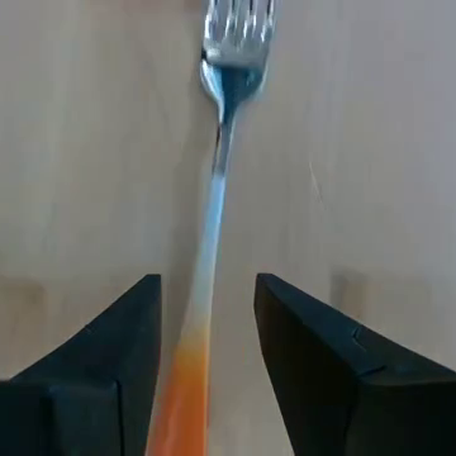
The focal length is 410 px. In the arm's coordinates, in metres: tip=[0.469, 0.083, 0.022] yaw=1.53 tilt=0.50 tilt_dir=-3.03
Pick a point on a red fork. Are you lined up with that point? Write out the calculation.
Red fork: at (213, 217)
Spot straight below the gripper: (218, 293)
Offset right in the image ≈ -0.001 m
Offset up in the image ≈ 0.024 m
Image right, in the arm's axes = (cos(yaw), sin(yaw)) = (cos(1.53), sin(1.53)) = (0.041, 0.999)
Image up, in the arm's axes = (-sin(yaw), cos(yaw)) = (-0.999, 0.041)
Move = offset right × image right + offset up × image up = -0.001 × (0.041, 0.999) + 0.024 × (-0.999, 0.041) = (-0.024, 0.000) m
Goal = tip + move = (0.469, 0.083) + (-0.024, 0.000) = (0.445, 0.083) m
Length of the move = √((-0.024)² + 0.000²) = 0.024 m
Lined up (within 0.02 m)? 0.024 ≥ 0.02, so no
